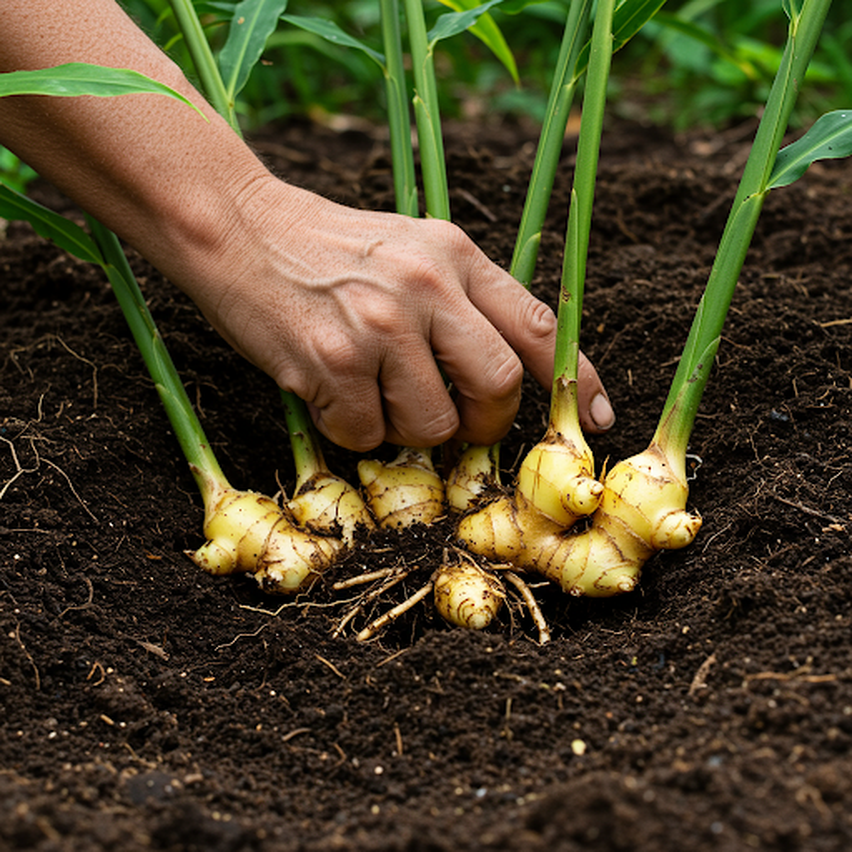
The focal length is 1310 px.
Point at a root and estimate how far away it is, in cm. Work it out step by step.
Pixel: (395, 613)
Edges: (358, 639), (433, 584)
Size in the image = sqrt((433 - 358)^2 + (639 - 584)^2) = 93 px
Physical size ≈ 3.5 cm
Distance = focal length * physical size / size in the image = 1310 * 3.5 / 93 = 49.3 cm
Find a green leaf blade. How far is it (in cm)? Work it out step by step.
Pixel: (333, 35)
Edges: (282, 15), (383, 59)
Size in the image = sqrt((383 - 282)^2 + (59 - 15)^2) = 110 px
Physical size ≈ 5.1 cm
Distance = focal length * physical size / size in the image = 1310 * 5.1 / 110 = 60.7 cm
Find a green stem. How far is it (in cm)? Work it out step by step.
Pixel: (160, 363)
Edges: (87, 217), (213, 490)
Size in the image = sqrt((213 - 87)^2 + (490 - 217)^2) = 301 px
Physical size ≈ 12.6 cm
Distance = focal length * physical size / size in the image = 1310 * 12.6 / 301 = 54.8 cm
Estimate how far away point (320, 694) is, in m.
0.453
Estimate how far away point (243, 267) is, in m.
0.485
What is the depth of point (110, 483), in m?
0.532
